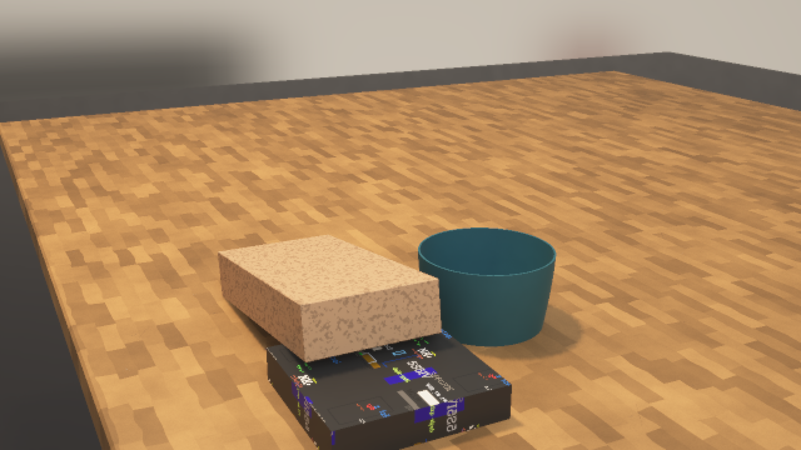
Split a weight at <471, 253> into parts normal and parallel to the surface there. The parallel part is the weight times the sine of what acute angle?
84 deg

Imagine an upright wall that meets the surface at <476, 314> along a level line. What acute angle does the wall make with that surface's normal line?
83 deg

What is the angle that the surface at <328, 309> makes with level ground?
81 deg

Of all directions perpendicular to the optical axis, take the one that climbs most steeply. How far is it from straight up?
19 deg

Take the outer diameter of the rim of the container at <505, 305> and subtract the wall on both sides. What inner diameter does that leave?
93 mm

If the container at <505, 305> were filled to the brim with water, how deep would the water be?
46 mm

